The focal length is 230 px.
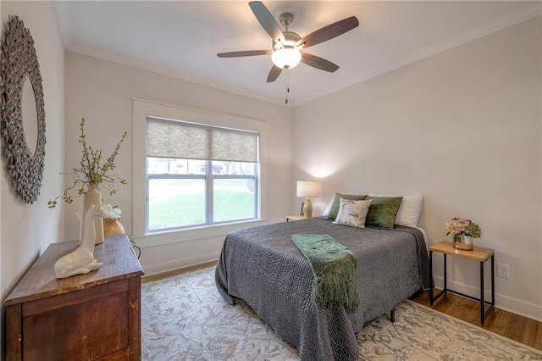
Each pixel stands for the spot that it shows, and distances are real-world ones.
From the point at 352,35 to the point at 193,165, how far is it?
8.43ft

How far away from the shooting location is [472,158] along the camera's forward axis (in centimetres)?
234

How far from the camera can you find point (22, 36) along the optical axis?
104 cm

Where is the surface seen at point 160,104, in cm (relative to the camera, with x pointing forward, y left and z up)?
(300, 143, 98)

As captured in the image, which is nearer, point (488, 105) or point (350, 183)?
point (488, 105)

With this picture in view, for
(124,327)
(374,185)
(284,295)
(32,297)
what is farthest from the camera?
(374,185)

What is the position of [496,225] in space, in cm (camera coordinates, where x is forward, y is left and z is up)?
(221, -216, -43)

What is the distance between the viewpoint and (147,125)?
2.99m

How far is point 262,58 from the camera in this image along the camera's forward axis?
2.80 meters

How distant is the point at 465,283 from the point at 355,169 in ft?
5.84

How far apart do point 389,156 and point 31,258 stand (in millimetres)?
3413

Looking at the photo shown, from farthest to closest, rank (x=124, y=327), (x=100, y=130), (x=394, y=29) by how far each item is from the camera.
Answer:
(x=100, y=130)
(x=394, y=29)
(x=124, y=327)

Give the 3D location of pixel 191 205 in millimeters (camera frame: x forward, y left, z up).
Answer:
(3402, 1167, -368)

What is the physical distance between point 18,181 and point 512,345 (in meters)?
3.17

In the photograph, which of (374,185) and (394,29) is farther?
(374,185)

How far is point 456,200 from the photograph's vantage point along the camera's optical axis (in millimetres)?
2455

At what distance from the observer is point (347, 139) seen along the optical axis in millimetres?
3527

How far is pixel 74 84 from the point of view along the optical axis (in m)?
2.51

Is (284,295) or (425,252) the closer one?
(284,295)

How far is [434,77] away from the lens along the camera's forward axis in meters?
2.62

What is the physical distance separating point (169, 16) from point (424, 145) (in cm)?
297

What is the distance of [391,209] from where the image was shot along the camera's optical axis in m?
2.62

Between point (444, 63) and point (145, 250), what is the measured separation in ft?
13.6
